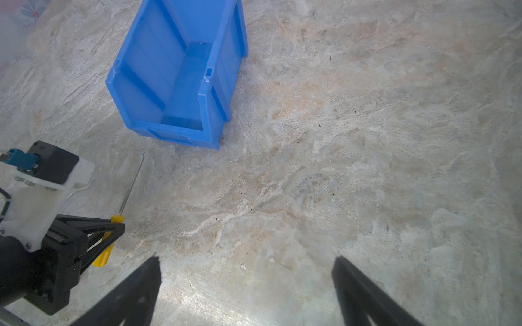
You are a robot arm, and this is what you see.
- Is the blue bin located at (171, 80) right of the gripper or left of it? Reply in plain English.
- The lateral correction needed for the blue bin located at (171, 80) is to the left.
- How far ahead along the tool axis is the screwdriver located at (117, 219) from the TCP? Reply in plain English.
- The forward offset of the screwdriver located at (117, 219) from the gripper's fingertips along the gripper's axis is 0.151 metres.
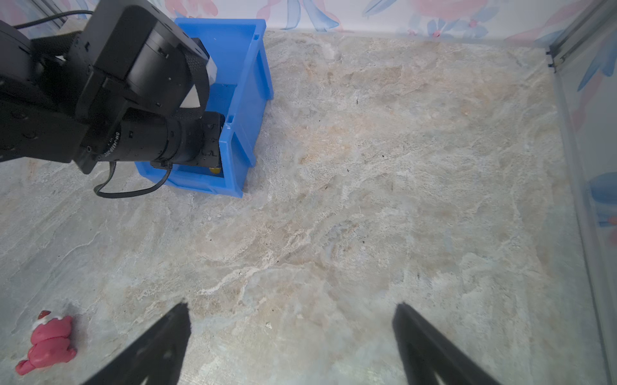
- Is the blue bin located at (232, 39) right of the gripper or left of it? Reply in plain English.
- The lateral correction needed for the blue bin located at (232, 39) is to the left.
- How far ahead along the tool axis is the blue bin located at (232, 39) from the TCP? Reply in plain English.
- The forward offset of the blue bin located at (232, 39) from the gripper's fingertips along the gripper's axis is 0.353 metres.
